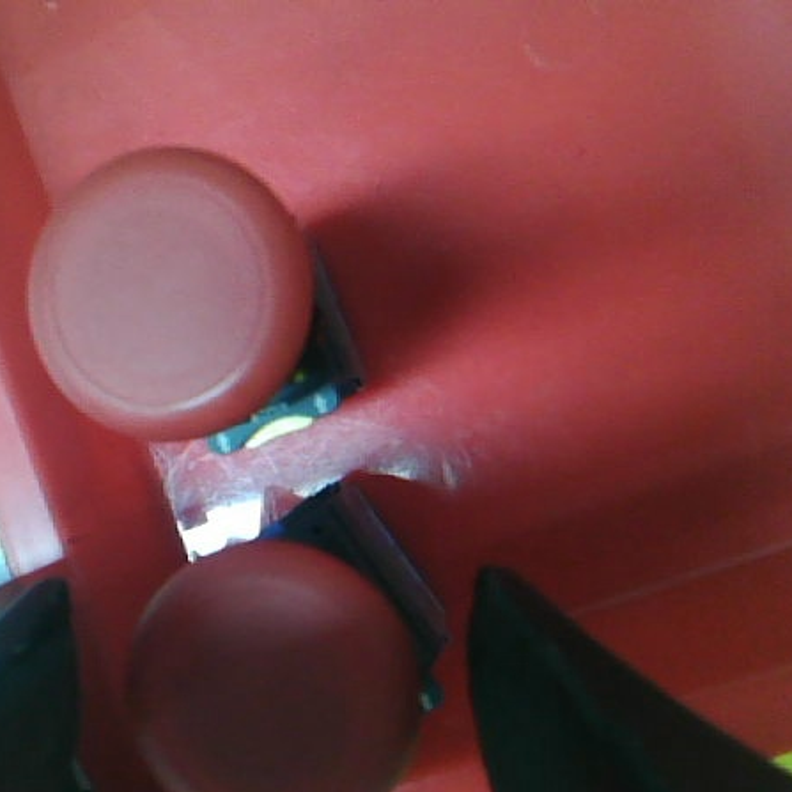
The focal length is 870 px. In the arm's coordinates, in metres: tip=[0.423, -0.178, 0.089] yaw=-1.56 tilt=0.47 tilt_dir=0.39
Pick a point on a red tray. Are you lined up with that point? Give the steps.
Red tray: at (571, 204)
Going straight down, the gripper lands at: (292, 644)
Error right in the image ≈ 0.047 m
Error up in the image ≈ 0.074 m
Image right, in the arm's axes = (cos(yaw), sin(yaw)) = (cos(-1.56), sin(-1.56)) = (0.011, -1.000)
Image up, in the arm's axes = (-sin(yaw), cos(yaw)) = (1.000, 0.011)
Move = error right · image right + error up · image up = 0.047 · (0.011, -1.000) + 0.074 · (1.000, 0.011) = (0.075, -0.046) m
New position = tip + move = (0.423, -0.178) + (0.075, -0.046) = (0.498, -0.224) m
Distance to move = √(0.075² + (-0.046)²) = 0.088 m
Lined up (within 0.02 m)? 0.088 ≥ 0.02, so no
